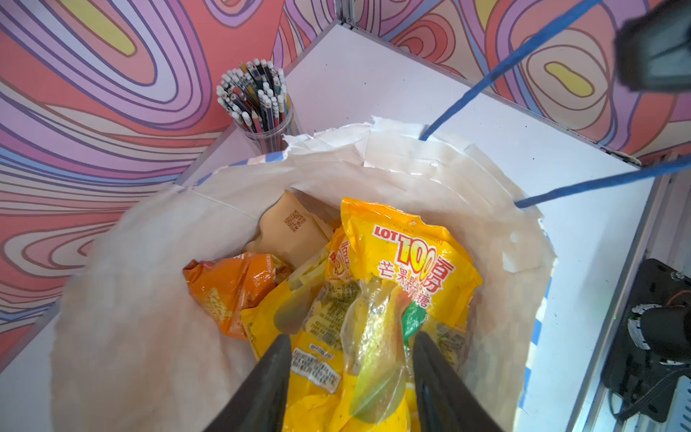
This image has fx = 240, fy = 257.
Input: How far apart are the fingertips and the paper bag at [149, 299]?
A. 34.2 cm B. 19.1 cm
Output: B.
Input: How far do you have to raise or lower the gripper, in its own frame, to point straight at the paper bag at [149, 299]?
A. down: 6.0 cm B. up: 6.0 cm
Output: A.
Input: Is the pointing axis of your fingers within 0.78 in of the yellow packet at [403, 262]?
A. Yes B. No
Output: B.
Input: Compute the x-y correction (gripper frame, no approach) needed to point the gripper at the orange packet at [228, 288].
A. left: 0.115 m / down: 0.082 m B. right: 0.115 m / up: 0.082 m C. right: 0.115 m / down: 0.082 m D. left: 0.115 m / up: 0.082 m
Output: A.
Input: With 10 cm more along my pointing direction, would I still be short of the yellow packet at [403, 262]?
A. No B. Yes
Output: A.
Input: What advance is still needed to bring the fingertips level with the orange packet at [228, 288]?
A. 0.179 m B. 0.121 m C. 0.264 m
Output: B.
